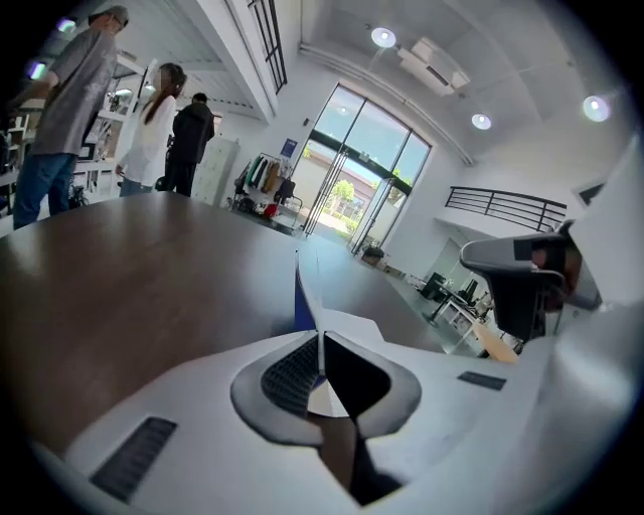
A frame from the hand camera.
Query: what depth is pixel column 456, row 242 at
(Unit: cm) Number only.
Result: 464
Query: In terms of distance from the camera, does pixel column 334, row 131 exceed pixel column 412, row 214? Return a boolean.
Result: False
Query: I want to know how far pixel column 336, row 133 is from the camera. (Unit: cm) Number only.
Result: 331
Query: Range to pixel column 417, row 284, in cm? Number only.
Result: 494
